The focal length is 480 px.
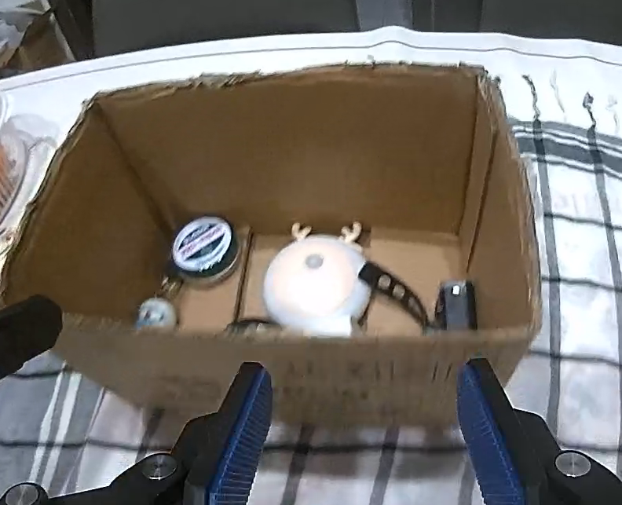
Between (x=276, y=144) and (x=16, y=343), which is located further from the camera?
(x=276, y=144)

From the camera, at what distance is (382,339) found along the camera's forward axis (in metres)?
0.15

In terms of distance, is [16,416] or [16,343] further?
[16,416]

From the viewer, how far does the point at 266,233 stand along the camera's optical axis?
0.36 meters

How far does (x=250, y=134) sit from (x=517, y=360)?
195mm

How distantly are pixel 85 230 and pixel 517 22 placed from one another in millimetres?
521

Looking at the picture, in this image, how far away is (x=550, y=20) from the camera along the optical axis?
1.604 ft

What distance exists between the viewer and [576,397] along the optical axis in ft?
0.86

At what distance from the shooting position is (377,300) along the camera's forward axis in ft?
1.03

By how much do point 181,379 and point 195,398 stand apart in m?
0.04

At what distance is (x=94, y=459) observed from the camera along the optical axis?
289 mm

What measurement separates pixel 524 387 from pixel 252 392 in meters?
0.23

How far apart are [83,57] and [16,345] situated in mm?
1835

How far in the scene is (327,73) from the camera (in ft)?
0.79

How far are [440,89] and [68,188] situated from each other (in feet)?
0.69

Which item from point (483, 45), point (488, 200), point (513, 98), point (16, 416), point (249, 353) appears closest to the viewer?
point (249, 353)

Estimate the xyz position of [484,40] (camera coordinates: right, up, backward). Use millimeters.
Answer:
(191, 241, -484)

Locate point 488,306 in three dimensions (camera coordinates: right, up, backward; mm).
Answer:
(91, -28, -238)

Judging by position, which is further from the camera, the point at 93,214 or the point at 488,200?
the point at 93,214

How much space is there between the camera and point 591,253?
12.53 inches

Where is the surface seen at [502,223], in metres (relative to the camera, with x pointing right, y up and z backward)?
(0.088, 0.013, -0.211)

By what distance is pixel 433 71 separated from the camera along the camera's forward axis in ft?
0.75

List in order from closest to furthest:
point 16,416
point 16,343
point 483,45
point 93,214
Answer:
point 16,343 < point 93,214 < point 16,416 < point 483,45
